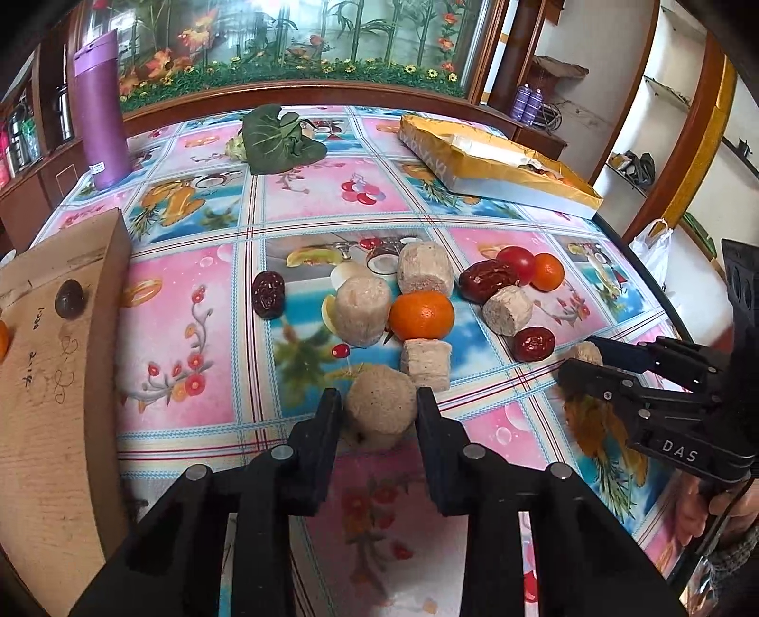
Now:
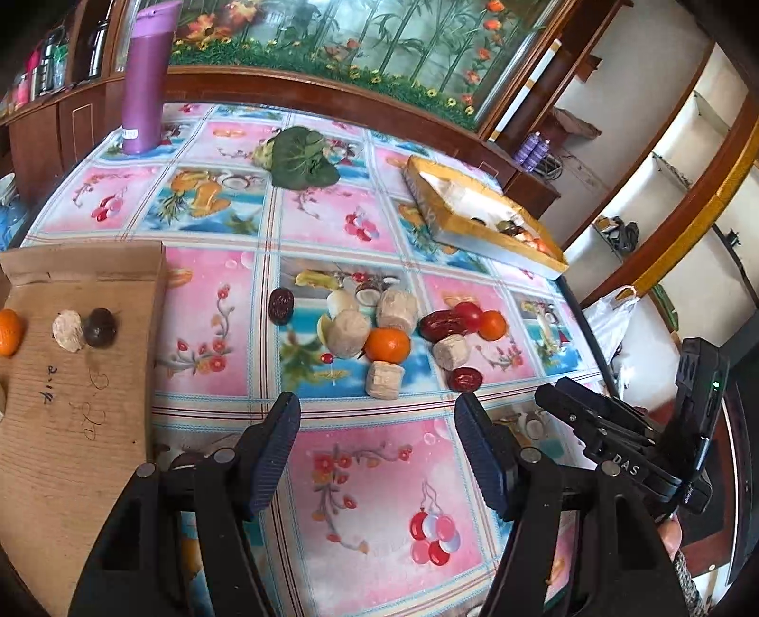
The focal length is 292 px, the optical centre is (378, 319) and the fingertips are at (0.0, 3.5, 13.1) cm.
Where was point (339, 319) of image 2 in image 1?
[344, 291]
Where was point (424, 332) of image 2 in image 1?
[466, 293]
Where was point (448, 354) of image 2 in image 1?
[506, 313]
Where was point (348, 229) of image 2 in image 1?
[347, 197]
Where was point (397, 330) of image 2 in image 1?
[430, 292]
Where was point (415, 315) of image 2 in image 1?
[449, 271]
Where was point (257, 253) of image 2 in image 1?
[237, 242]
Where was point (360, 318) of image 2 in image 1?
[374, 285]
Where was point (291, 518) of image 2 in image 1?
[319, 586]
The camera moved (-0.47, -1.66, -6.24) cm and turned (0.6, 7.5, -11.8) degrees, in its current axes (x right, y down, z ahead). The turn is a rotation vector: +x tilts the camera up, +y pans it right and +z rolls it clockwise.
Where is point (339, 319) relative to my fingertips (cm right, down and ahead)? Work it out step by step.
Match in image 1: (344, 291)
Lens distortion: small
Without the rotation = (344, 291) rotated by (-0.6, -7.5, 11.8) degrees = (311, 283)
Parallax in y = 283 - 319 = -36 px
Pixels from centre = 283 - 319 = -36 px
Depth = (focal length * move down - pixels from centre * move ahead) / parallax = (292 * (-1.66) - (-36) * (-6.24)) / (-36) = (-484.72 - 224.64) / (-36) = -709.36 / (-36) = 19.7 cm
Right of the camera = (x - centre x) * depth / focal length = (339 - 378) * 19.7 / 292 = -2.6 cm
Down from the camera = (y - centre y) * depth / focal length = (319 - 319) * 19.7 / 292 = 0.0 cm
From the fingertips = (right, down, depth) - fingertips = (-2.6, 0.0, 19.7) - (0.0, 3.5, 13.1) = (-2.6, -3.5, 6.6) cm
Between the fingers? no
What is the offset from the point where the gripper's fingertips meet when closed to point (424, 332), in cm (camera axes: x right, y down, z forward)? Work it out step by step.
Match in image 1: (466, 293)
Lens distortion: small
Without the rotation = (466, 293) rotated by (-0.6, -7.5, 11.8) degrees = (429, 311)
Parallax in y = 311 - 332 = -21 px
Pixels from centre = 311 - 319 = -8 px
Depth = (focal length * move down - pixels from centre * move ahead) / parallax = (292 * (-1.66) - (-8) * (-6.24)) / (-21) = (-484.72 - 49.92) / (-21) = -534.64 / (-21) = 25.5 cm
Right of the camera = (x - centre x) * depth / focal length = (424 - 378) * 25.5 / 292 = 4.0 cm
Down from the camera = (y - centre y) * depth / focal length = (332 - 319) * 25.5 / 292 = 1.1 cm
From the fingertips = (right, down, depth) - fingertips = (4.0, 1.1, 25.5) - (0.0, 3.5, 13.1) = (4.0, -2.4, 12.4) cm
Between the fingers? no
